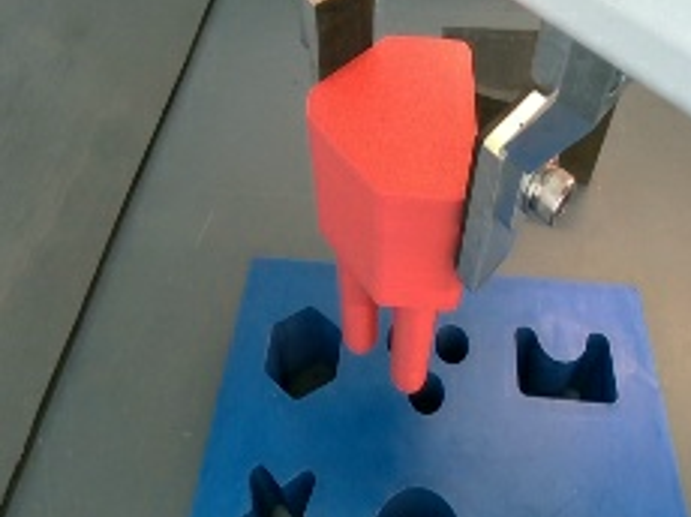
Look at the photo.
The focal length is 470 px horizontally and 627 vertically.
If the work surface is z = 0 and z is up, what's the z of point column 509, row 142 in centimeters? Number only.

20.3

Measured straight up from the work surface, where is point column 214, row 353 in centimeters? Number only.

0.0

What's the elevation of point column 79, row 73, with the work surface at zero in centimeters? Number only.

5.6

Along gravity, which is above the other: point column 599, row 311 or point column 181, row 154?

point column 599, row 311

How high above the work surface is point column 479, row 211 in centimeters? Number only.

18.8

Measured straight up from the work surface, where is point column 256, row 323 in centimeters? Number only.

4.9

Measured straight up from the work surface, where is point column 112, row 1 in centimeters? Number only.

5.9

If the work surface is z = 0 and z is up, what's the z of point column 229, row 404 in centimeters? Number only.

4.9

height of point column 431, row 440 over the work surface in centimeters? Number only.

5.0

